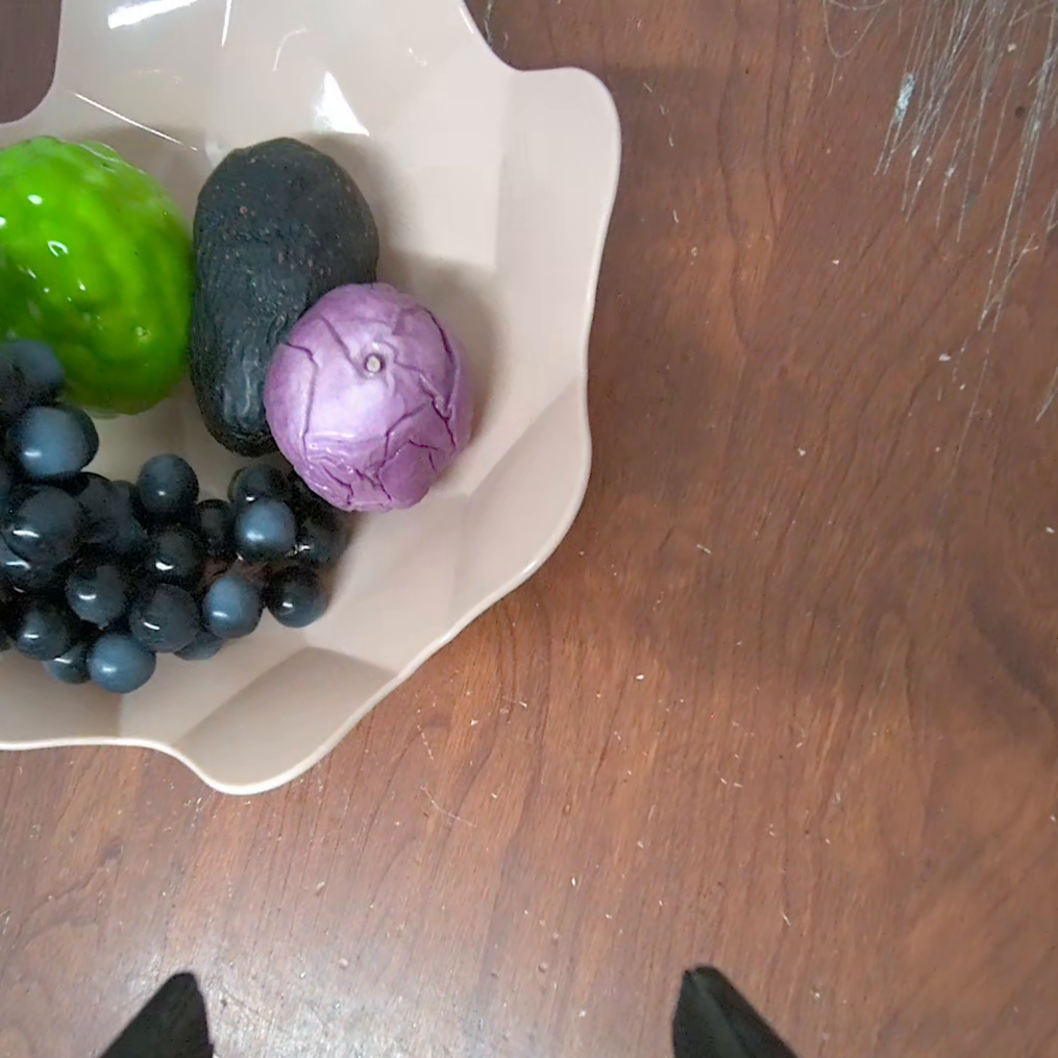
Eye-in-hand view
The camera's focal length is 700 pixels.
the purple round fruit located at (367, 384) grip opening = 54 millimetres
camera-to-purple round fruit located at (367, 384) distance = 183 millimetres
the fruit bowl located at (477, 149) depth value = 213 millimetres
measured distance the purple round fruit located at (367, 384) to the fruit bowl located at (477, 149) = 87 millimetres
